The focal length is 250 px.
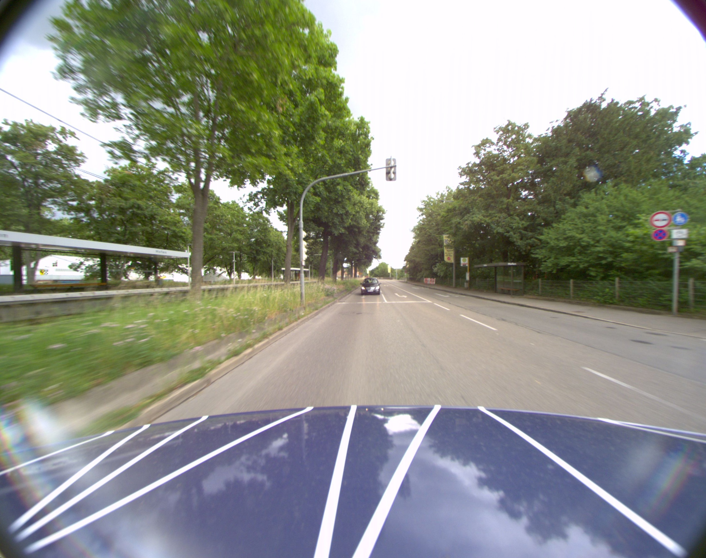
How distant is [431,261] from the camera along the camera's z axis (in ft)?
152

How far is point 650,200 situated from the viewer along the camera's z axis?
42.3 ft

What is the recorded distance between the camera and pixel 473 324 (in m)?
8.32

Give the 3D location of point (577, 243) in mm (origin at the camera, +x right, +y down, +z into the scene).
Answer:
(11916, -2040, 13222)

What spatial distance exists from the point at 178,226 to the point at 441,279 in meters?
37.2

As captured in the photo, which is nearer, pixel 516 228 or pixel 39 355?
pixel 39 355

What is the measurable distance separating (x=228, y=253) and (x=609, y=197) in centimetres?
3710

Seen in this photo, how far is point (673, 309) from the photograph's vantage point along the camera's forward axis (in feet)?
28.1

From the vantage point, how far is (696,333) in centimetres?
700

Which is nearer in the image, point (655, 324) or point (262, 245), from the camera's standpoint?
point (655, 324)

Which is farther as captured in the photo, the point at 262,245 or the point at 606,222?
the point at 262,245

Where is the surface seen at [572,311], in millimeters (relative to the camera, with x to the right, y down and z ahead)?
(9555, 1301, 10877)

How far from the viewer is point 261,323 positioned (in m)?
6.69

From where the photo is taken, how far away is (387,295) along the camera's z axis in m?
21.9

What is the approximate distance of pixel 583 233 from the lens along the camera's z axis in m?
13.3

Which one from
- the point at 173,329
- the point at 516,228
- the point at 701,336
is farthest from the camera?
the point at 516,228

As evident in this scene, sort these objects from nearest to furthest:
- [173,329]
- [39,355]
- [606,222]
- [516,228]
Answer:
[39,355]
[173,329]
[606,222]
[516,228]

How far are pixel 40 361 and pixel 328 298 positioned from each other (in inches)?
532

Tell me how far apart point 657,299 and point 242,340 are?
14.4 meters

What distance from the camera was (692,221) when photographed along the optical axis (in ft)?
33.3

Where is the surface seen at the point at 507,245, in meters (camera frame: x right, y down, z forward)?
(11.89, -2.84, 19.34)

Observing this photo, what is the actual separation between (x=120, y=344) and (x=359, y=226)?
19.4 meters

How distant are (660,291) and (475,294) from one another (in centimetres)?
1178
